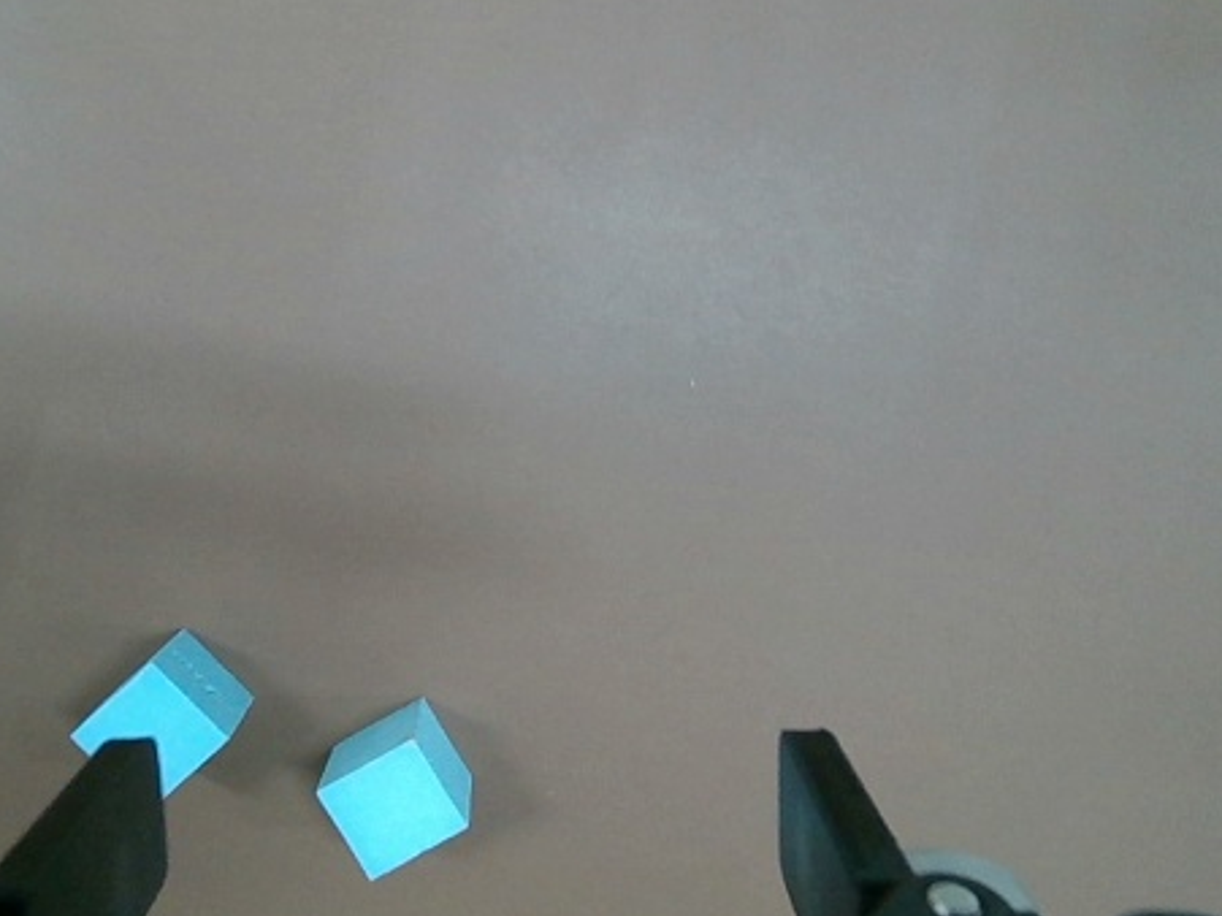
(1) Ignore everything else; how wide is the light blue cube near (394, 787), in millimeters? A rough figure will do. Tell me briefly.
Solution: 77 mm
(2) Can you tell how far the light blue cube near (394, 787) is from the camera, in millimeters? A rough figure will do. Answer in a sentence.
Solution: It's about 560 mm away.
